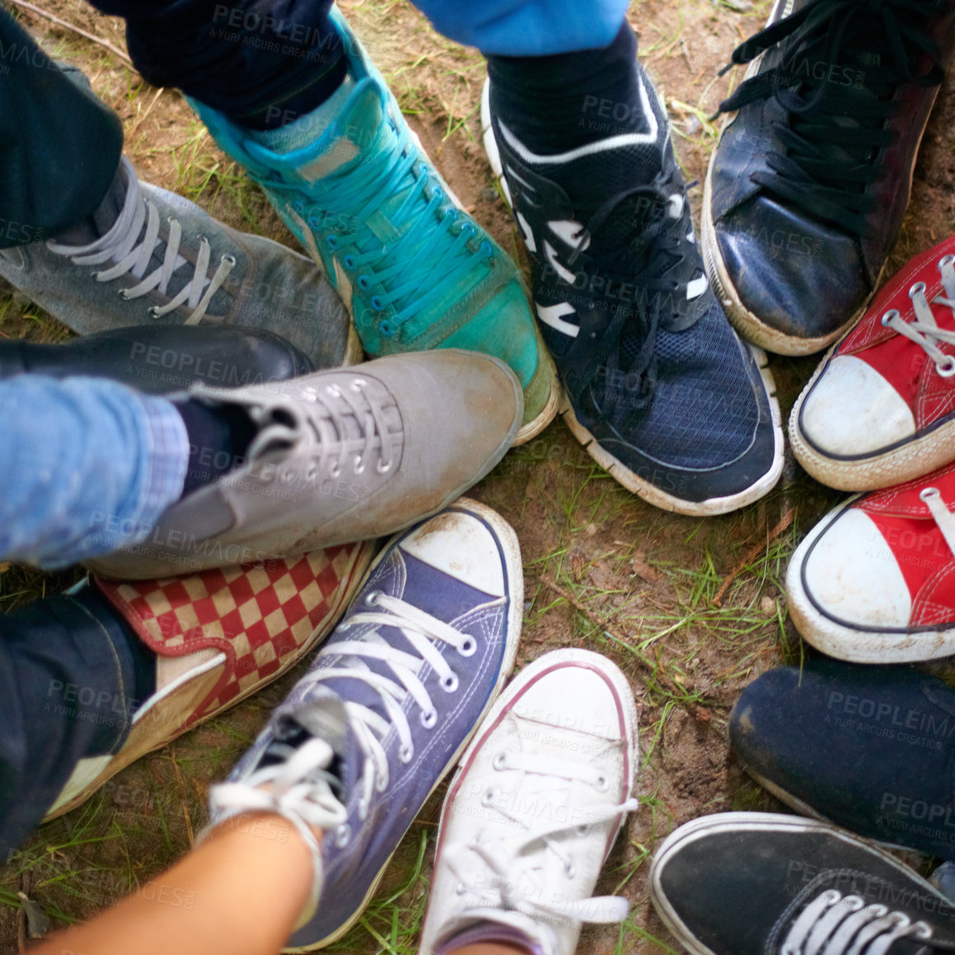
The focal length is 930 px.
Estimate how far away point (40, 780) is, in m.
0.419
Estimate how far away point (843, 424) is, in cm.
48.9
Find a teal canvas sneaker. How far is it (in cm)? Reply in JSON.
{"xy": [396, 236], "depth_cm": 47.8}
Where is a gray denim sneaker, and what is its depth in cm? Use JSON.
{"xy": [337, 461], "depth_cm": 43.8}
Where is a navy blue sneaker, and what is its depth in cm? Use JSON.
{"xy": [906, 778], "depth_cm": 48.9}
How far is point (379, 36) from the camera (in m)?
0.570
